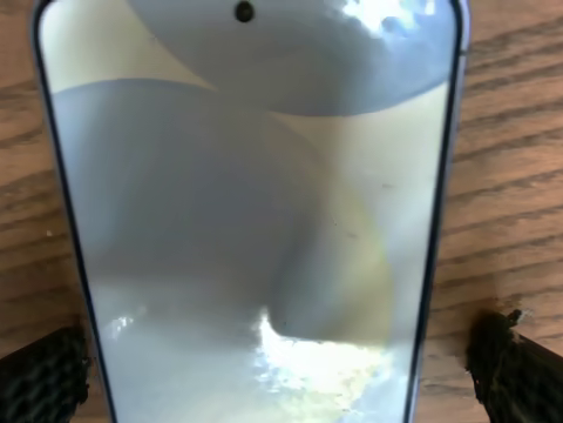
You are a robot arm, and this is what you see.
Who's farther from the camera here, the spot at (195, 125) or the spot at (456, 264)? -> The spot at (456, 264) is more distant.
What distance is the phone @ (279, 376) from the camera at? -> Maybe 90 millimeters.
Estimate the true distance between the phone @ (279, 376) and the spot at (195, 125). -> I'd say 60 millimeters.
Let me know the depth of the spot at (502, 58). -> Somewhere near 76 millimeters.
Measure the spot at (85, 212) to the spot at (280, 302), straight line. -> 45 millimeters
Length of the straight line joining the spot at (456, 264) and the spot at (133, 316)? -> roughly 75 millimeters
How far off is the spot at (280, 302) from whoever took this picture? -> About 83 millimeters.
